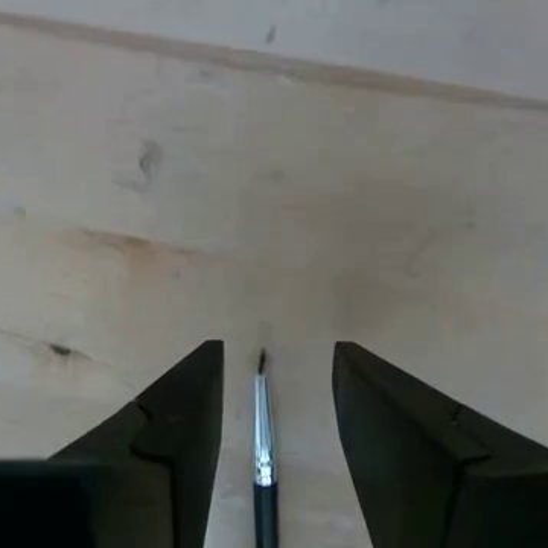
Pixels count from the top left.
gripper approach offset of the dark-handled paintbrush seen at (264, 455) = 0.009 meters
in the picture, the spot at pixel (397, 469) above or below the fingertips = below
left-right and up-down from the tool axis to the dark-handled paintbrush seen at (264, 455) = left 0.003 meters, down 0.033 meters
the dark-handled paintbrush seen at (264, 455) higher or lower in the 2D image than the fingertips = lower
